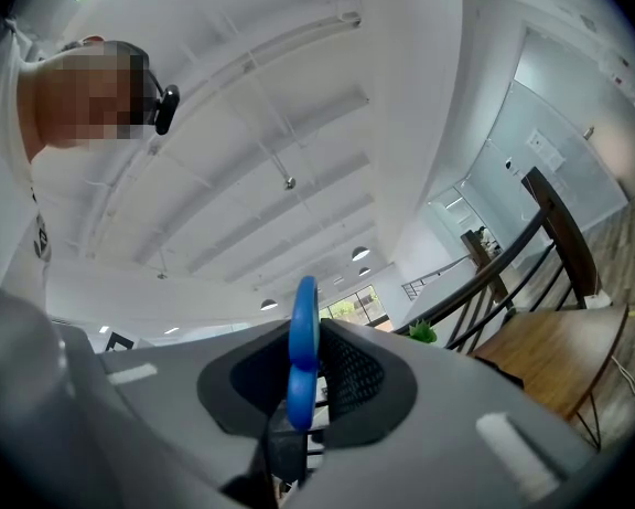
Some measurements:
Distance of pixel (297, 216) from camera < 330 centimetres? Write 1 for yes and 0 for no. 0
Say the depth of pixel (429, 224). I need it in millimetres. Pixel (429, 224) has a depth from the camera of 3316 millimetres.
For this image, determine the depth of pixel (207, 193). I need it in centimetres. Relative to the camera, pixel (207, 193) sits at a depth of 244.5 centimetres.
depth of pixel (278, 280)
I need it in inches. The depth of pixel (278, 280) is 263.1 inches.
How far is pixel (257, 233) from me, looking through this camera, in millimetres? The z-distance from the camera to pixel (257, 233) is 4121 millimetres.
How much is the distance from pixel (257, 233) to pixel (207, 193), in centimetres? Taking depth into account, pixel (257, 233) and pixel (207, 193) are 178.4 centimetres apart.
